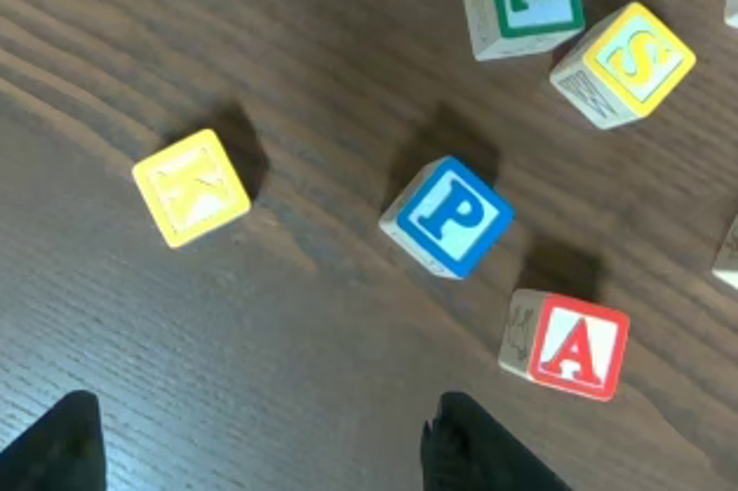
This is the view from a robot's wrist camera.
Prompt: If a person described the blue-lettered cube near column 450, row 217 as being to the left of the yellow cube near column 189, row 182 here, did they make an error?
Response: yes

Prompt: Which direction, right or left, should a viewer glance to move from the yellow cube near column 189, row 182 over to the blue-lettered cube near column 450, row 217 in this picture?
Response: right

